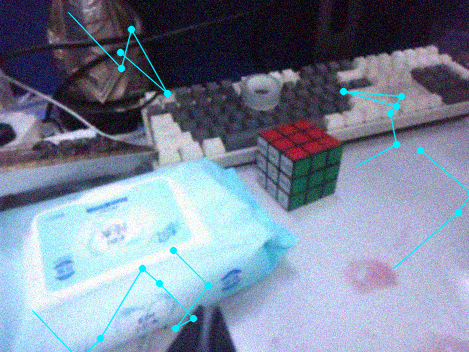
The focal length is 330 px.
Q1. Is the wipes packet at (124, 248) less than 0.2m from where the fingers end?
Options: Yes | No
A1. Yes

